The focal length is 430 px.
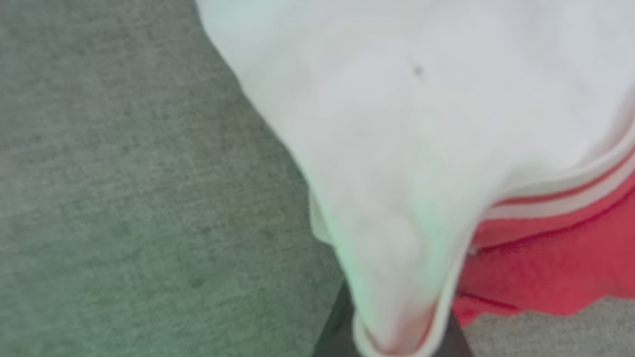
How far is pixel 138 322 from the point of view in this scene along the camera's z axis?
0.323 feet

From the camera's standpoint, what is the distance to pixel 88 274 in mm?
98

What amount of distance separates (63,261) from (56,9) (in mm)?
51

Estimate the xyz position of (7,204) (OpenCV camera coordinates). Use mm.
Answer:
(-62, 5, 97)

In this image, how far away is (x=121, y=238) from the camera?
0.10 m

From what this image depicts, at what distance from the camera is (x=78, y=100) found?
0.10 meters

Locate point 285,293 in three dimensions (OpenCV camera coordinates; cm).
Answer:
(-0.7, 2.6, 9.9)

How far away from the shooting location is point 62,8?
0.316 ft

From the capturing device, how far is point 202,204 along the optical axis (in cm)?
9.8

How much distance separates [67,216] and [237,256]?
35 millimetres

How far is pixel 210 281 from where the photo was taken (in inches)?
3.88

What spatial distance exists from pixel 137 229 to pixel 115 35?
0.04 metres

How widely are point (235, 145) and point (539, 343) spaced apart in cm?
8.8

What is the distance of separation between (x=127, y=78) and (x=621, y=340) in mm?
134

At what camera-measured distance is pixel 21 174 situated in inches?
3.83

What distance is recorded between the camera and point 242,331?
0.10 m

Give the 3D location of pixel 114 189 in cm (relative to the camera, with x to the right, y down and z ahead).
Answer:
(-4.1, 0.2, 9.8)

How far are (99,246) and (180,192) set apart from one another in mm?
20
